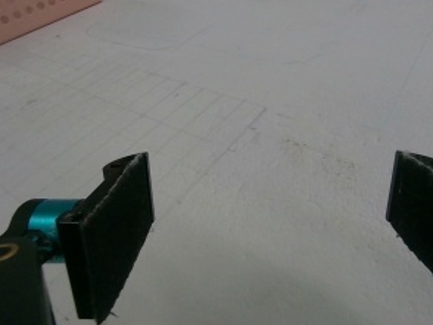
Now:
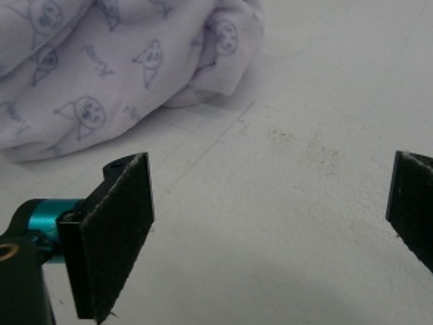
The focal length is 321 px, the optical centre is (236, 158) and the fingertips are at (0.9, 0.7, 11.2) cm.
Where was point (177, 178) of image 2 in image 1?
[187, 188]
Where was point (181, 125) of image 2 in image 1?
[191, 132]
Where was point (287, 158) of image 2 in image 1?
[302, 169]
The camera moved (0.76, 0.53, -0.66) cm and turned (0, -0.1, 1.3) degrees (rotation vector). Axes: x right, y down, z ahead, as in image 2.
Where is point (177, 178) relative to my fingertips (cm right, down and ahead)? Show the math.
Match in image 1: (187, 188)
Lens distortion: small
Corrected for the turn = (187, 188) rotated by (0, 0.1, -1.3) degrees = (188, 189)
Parallax in x = 188 − 177 = 11 px
Pixels from centre = 188 − 236 = -48 px
Depth = (focal length × move right − pixels from centre × move ahead) ÷ parallax = (321 × 0.76 − (-48) × (-0.66)) ÷ 11 = (243.96 − 31.68) ÷ 11 = 212.28 ÷ 11 = 19.3 cm
Right of the camera = (x − centre x) × depth ÷ focal length = (177 − 236) × 19.3 ÷ 321 = -3.5 cm
Down from the camera = (y − centre y) × depth ÷ focal length = (178 − 158) × 19.3 ÷ 321 = 1.2 cm
From the fingertips = (right, down, depth) − fingertips = (-3.5, 1.2, 19.3) − (0.9, 0.7, 11.2) = (-4.4, 0.5, 8.1) cm
Is that point where the fingertips would close? no
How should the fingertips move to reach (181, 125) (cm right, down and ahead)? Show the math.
Match in image 1: (191, 132)
Lens distortion: small
Corrected for the turn = (191, 132) rotated by (0, 0.1, -1.3) degrees = (191, 133)
Parallax in x = 191 − 181 = 10 px
Pixels from centre = 191 − 236 = -45 px
Depth = (focal length × move right − pixels from centre × move ahead) ÷ parallax = (321 × 0.76 − (-45) × (-0.66)) ÷ 10 = (243.96 − 29.7) ÷ 10 = 214.26 ÷ 10 = 21.4 cm
Right of the camera = (x − centre x) × depth ÷ focal length = (181 − 236) × 21.4 ÷ 321 = -3.7 cm
Down from the camera = (y − centre y) × depth ÷ focal length = (125 − 158) × 21.4 ÷ 321 = -2.2 cm
From the fingertips = (right, down, depth) − fingertips = (-3.7, -2.2, 21.4) − (0.9, 0.7, 11.2) = (-4.6, -2.9, 10.2) cm
Is that point where the fingertips would close? no
